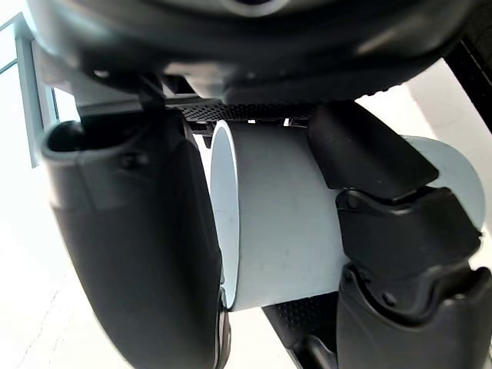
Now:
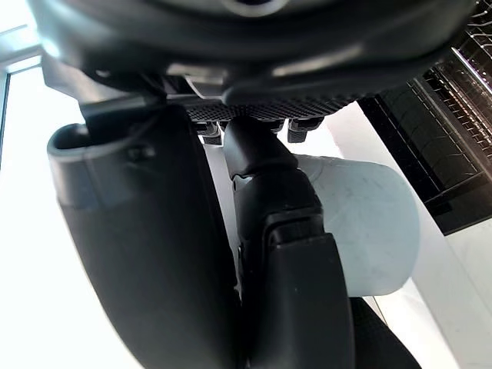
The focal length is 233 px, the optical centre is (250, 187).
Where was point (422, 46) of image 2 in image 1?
on the gripper
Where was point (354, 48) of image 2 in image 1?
on the gripper
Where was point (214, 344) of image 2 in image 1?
on the gripper
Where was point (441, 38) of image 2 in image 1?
on the gripper
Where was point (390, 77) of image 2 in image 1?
on the gripper
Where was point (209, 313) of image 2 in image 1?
on the gripper
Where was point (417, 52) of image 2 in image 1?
on the gripper
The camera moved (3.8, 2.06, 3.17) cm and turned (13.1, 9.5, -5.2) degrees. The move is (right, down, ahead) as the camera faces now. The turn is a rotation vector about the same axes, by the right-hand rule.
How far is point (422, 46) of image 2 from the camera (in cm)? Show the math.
In image 1: it moves with the camera, so can't triangulate
Depth by eye ≈ 4.6 cm
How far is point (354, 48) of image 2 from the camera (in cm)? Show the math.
In image 1: it moves with the camera, so can't triangulate
Depth by eye ≈ 4.5 cm
